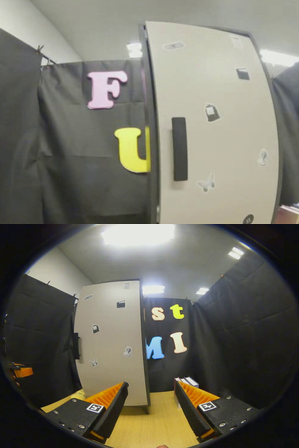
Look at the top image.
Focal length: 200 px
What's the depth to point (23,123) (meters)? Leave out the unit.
0.972

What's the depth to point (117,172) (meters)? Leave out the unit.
1.049

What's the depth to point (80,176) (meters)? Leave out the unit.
0.997

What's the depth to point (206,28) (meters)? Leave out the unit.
0.553

